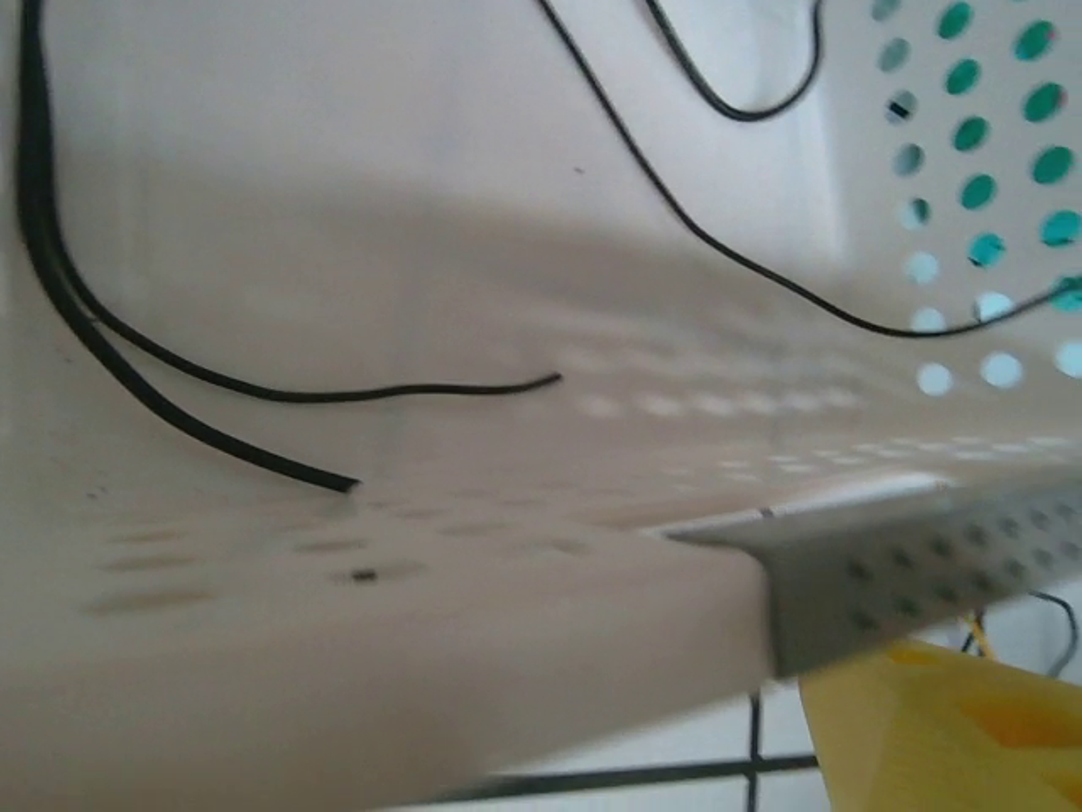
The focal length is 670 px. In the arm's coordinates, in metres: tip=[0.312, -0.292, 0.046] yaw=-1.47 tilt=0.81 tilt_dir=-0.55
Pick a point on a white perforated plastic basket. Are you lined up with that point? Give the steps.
White perforated plastic basket: at (328, 193)
Where the gripper would land, going straight down: (441, 618)
Error right in the picture ≈ -0.025 m
Error up in the picture ≈ 0.077 m
Picture right, in the arm's axes = (cos(yaw), sin(yaw)) = (cos(-1.47), sin(-1.47)) = (0.101, -0.995)
Picture up, in the arm's axes = (-sin(yaw), cos(yaw)) = (0.995, 0.101)
Move = error right × picture right + error up × picture up = -0.025 × (0.101, -0.995) + 0.077 × (0.995, 0.101) = (0.074, 0.033) m
Goal = tip + move = (0.312, -0.292) + (0.074, 0.033) = (0.386, -0.259) m
Distance to move = √(0.074² + 0.033²) = 0.081 m
Lined up (within 0.02 m)? 0.081 ≥ 0.02, so no
